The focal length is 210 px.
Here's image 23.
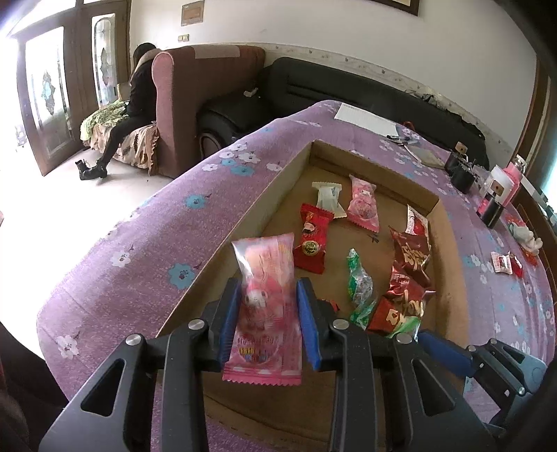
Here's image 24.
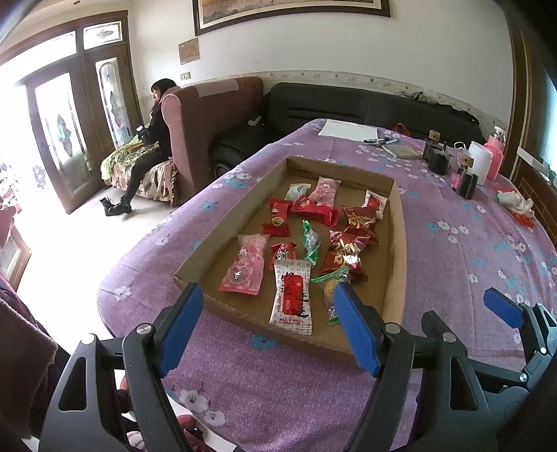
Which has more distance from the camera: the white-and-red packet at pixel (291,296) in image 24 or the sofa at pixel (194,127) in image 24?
the sofa

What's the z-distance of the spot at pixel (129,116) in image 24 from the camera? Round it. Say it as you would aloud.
ninety-one inches

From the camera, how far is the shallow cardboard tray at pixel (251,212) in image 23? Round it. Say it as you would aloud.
six inches

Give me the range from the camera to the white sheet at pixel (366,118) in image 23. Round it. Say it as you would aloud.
twenty inches

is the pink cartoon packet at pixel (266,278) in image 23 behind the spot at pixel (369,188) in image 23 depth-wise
no

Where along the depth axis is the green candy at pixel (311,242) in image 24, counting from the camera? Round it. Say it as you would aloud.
nine inches

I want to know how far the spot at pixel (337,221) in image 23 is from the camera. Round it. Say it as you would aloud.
eight inches

